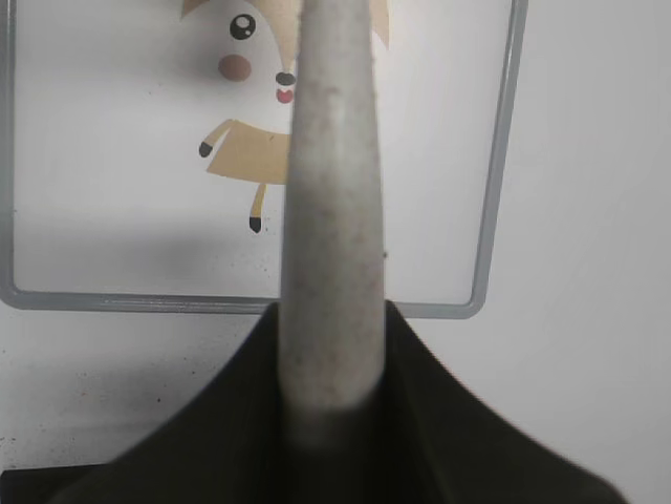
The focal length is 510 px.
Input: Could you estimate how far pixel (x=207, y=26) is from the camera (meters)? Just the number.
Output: 0.218
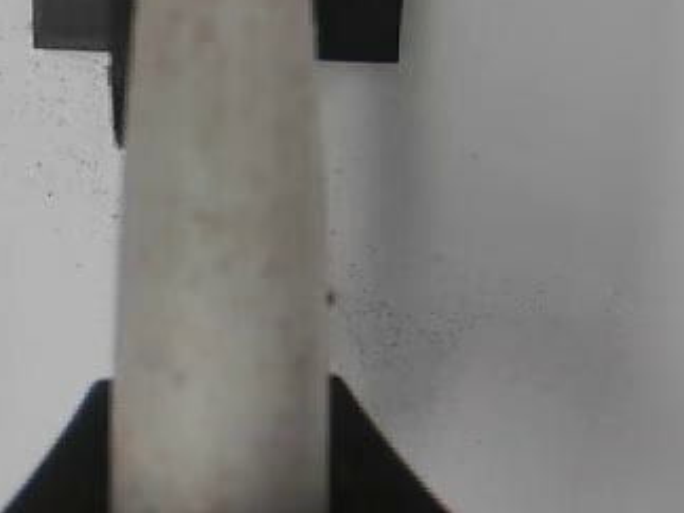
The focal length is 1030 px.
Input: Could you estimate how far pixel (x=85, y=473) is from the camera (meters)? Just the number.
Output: 0.095
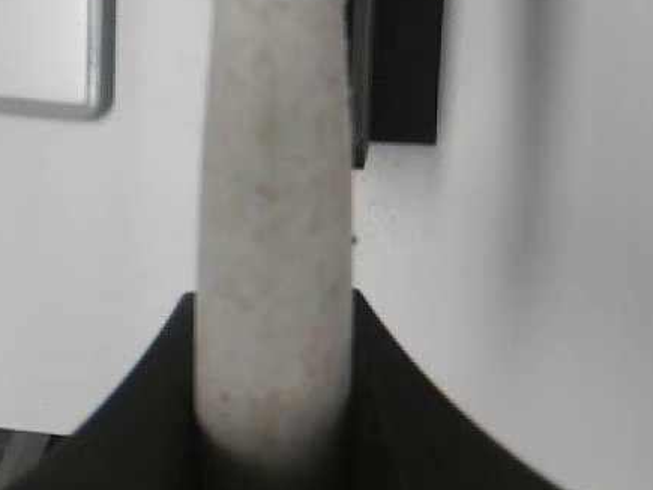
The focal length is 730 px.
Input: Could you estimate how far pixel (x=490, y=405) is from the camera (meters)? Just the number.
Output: 0.375
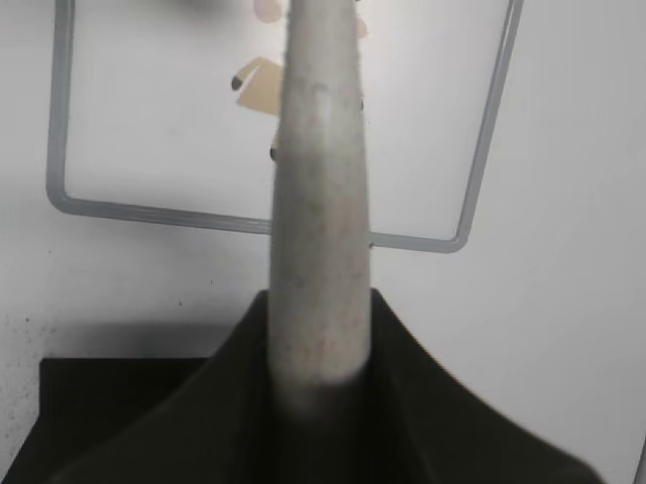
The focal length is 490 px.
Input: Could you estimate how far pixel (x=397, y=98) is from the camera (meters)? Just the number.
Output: 0.264
